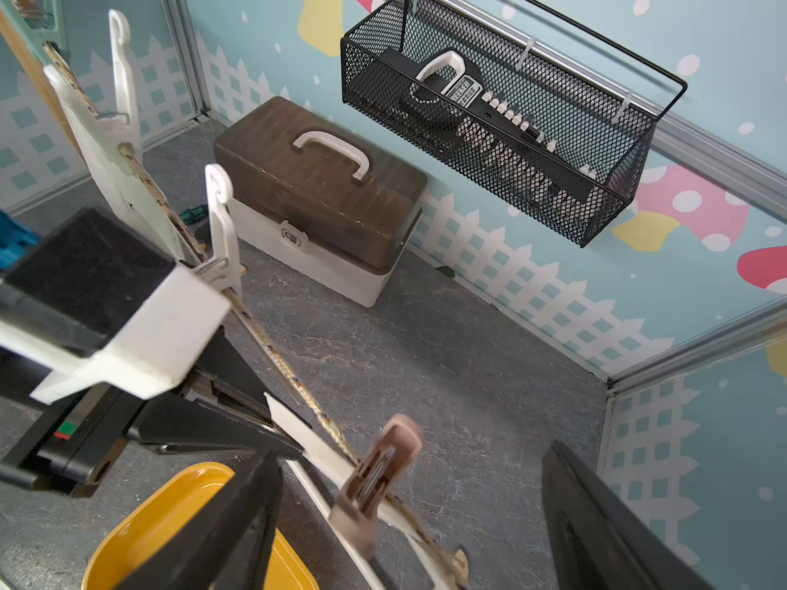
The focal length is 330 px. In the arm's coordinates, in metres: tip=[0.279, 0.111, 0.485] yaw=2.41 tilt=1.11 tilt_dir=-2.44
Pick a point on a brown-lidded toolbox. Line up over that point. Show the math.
Brown-lidded toolbox: at (324, 205)
Spot straight below the gripper: (319, 528)
Error right in the picture ~ -0.064 m
Error up in the picture ~ 0.363 m
Picture right, in the arm's axes = (cos(yaw), sin(yaw)) = (cos(2.41), sin(2.41)) = (-0.744, 0.668)
Picture up, in the arm's axes = (-sin(yaw), cos(yaw)) = (-0.668, -0.744)
Move = error right * picture right + error up * picture up = -0.064 * (-0.744, 0.668) + 0.363 * (-0.668, -0.744) = (-0.195, -0.313) m
Goal = tip + move = (0.279, 0.111) + (-0.195, -0.313) = (0.084, -0.202) m
Distance to move = sqrt((-0.195)**2 + (-0.313)**2) = 0.369 m
Lined up before the move (within 0.02 m)? 0.369 >= 0.02, so no
